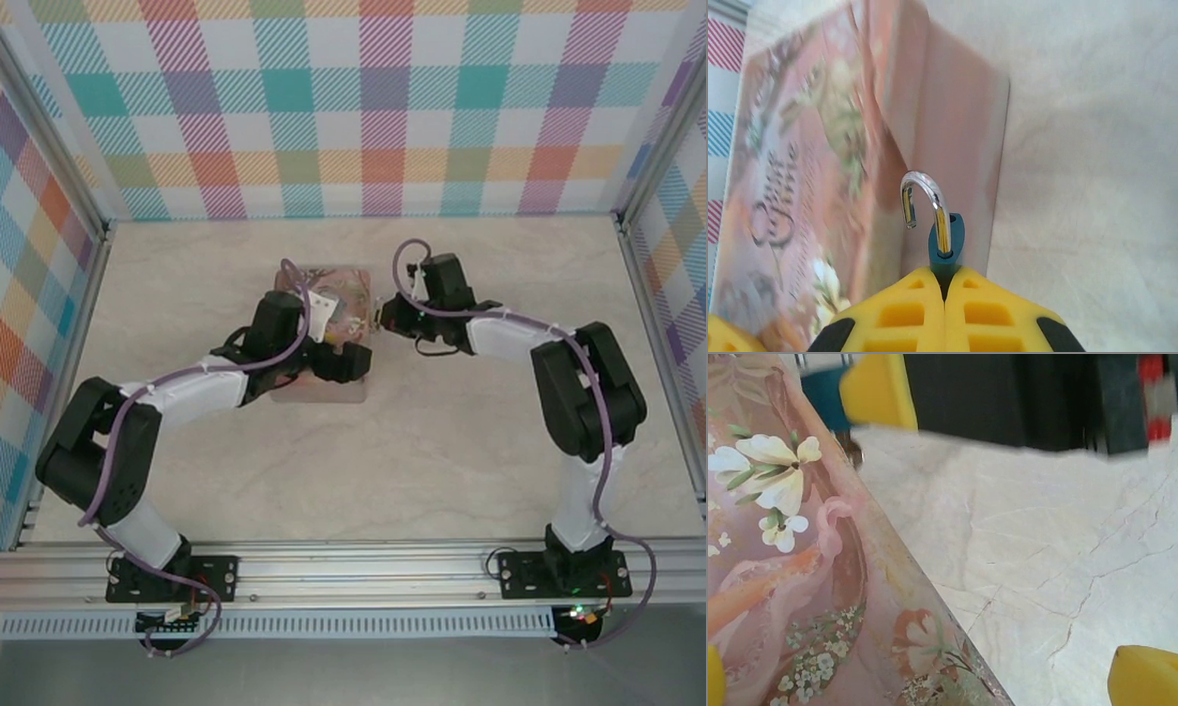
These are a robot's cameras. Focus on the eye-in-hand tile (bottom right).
by how far is the padlock at <821, 379> above or below the gripper axis in the wrist cam image
A rough figure will do. Say it as you would aloud.
Answer: up: two inches
Report the distance the padlock at <821, 379> lies ahead of the fingertips along the gripper's heading. A rough figure will do. Say it as you would aloud.
Answer: four inches
